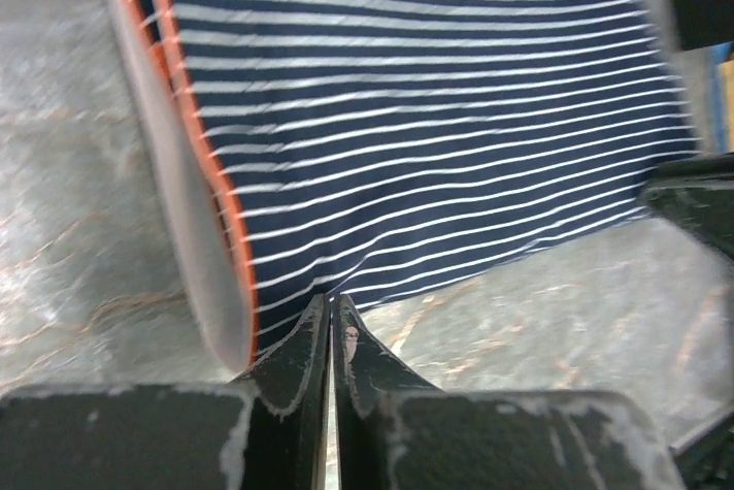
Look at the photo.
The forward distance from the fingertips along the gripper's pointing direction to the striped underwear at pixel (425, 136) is 60 millimetres.
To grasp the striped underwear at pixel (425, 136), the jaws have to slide right.
